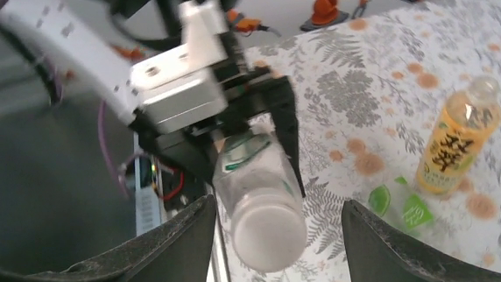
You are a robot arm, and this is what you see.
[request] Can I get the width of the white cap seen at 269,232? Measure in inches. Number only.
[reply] 1.5
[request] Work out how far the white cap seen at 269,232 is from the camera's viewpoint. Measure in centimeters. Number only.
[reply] 17.6
